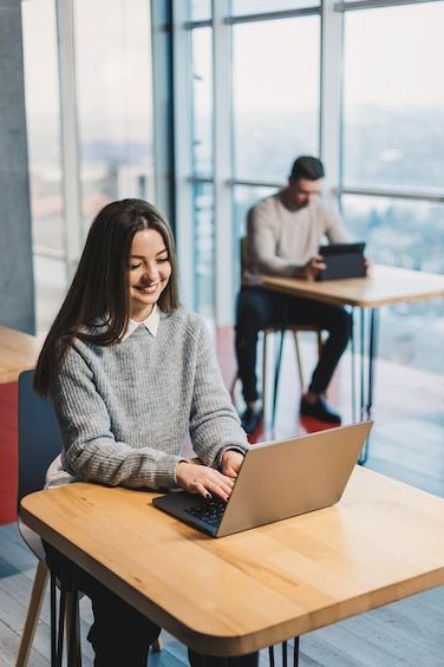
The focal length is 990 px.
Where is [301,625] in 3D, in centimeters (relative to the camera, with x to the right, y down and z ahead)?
(12, 43, 147)

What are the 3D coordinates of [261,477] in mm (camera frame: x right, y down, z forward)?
(68, 246, 1686)

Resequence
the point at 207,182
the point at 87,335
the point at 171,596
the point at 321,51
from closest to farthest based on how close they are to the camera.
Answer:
the point at 171,596
the point at 87,335
the point at 321,51
the point at 207,182

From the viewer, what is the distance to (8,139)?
5805 mm

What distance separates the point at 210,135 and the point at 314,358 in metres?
1.97

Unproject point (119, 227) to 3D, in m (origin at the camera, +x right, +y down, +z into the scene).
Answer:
(-0.22, -0.23, 2.09)

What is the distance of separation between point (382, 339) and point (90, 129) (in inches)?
103

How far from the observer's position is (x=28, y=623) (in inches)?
100

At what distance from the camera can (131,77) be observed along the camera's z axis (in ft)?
23.5

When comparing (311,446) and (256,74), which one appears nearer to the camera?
(311,446)

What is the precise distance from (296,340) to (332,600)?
3723 mm

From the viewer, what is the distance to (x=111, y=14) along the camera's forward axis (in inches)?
275

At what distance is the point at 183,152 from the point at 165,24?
0.93m

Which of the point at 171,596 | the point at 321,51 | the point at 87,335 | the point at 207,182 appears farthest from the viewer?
the point at 207,182

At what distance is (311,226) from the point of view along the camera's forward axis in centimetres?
514

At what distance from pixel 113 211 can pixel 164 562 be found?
0.81 meters

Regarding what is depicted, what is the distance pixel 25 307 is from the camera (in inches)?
241

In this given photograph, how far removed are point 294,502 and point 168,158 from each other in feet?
19.1

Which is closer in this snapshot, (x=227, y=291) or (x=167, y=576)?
(x=167, y=576)

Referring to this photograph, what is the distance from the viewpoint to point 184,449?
4.49m

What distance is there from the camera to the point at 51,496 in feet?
6.34

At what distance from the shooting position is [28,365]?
3242 millimetres
